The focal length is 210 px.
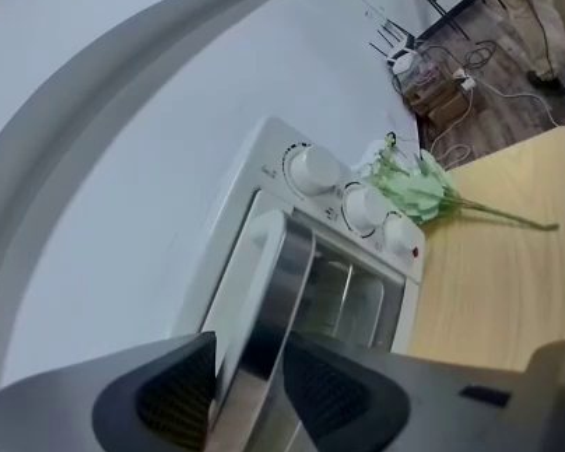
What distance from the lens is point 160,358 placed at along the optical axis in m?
0.06

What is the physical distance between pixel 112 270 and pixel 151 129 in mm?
399

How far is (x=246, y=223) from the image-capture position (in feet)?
0.47

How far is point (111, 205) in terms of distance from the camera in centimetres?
41.0

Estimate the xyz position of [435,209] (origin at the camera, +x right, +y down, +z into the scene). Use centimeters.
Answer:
(20.4, -2.2, 25.6)

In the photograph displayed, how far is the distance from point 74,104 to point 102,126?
0.367 feet

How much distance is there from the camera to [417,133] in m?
1.31

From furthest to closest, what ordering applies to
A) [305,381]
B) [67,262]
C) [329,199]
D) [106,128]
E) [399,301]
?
[106,128] → [67,262] → [399,301] → [329,199] → [305,381]

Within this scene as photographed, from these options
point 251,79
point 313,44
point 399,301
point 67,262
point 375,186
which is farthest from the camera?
point 313,44

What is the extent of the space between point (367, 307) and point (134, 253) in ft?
1.57

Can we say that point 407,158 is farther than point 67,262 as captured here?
Yes

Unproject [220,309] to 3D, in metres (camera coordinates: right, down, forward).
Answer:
(-0.038, 0.053, 0.122)

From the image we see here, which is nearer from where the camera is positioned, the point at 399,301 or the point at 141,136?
the point at 399,301

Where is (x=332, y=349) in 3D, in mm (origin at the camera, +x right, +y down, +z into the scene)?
(20, 48, 76)

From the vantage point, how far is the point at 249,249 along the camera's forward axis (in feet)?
0.46

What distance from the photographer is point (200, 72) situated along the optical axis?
0.62 m

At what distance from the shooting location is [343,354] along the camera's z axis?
7.1 centimetres

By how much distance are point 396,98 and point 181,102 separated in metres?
1.45

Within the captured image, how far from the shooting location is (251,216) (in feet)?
0.47

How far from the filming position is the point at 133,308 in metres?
0.39

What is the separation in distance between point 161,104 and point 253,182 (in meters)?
0.61

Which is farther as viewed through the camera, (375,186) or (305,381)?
(375,186)

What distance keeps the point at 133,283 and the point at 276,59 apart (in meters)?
1.02
